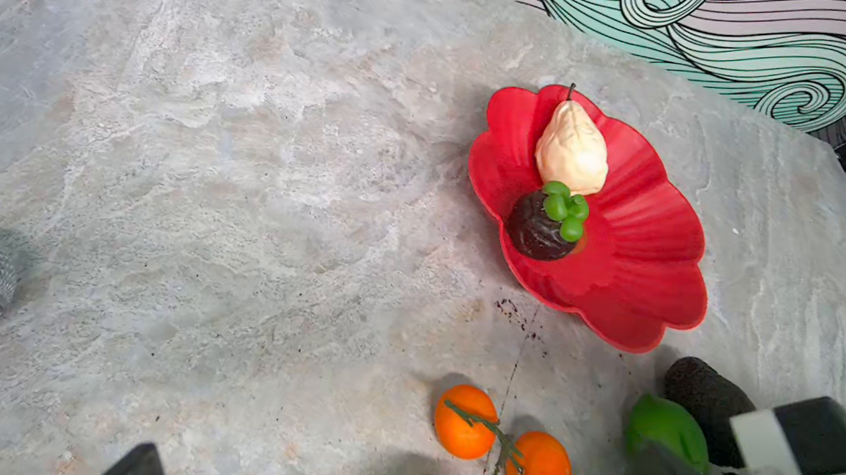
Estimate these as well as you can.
Question: Pushing a blind up over this picture from the bottom, which disappears first: the dark mangosteen located at (535, 231) or the cream pear located at (573, 145)?
Answer: The dark mangosteen.

Question: For a grab at the centre of this view, which way should the robot correct to get the cream pear located at (573, 145), left or right?
Answer: Right.

